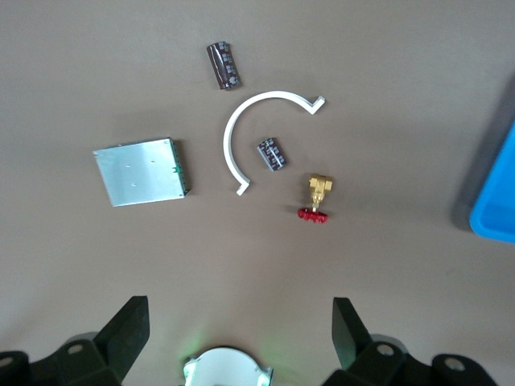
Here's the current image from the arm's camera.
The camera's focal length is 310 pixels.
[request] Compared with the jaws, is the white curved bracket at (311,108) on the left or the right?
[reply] right
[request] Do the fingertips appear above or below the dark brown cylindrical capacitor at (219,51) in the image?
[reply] below
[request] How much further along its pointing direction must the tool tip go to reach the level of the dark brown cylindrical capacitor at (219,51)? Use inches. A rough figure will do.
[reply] ~12 inches
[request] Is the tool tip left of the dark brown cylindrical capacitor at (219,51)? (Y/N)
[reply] N
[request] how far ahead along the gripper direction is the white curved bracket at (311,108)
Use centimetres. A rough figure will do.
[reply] ~31 centimetres
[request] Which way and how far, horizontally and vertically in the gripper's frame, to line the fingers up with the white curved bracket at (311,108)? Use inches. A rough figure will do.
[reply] right: 3 inches, then up: 6 inches
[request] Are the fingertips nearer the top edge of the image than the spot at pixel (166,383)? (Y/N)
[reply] Y
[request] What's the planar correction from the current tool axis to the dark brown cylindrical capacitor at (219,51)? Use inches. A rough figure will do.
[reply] left: 2 inches, then up: 9 inches
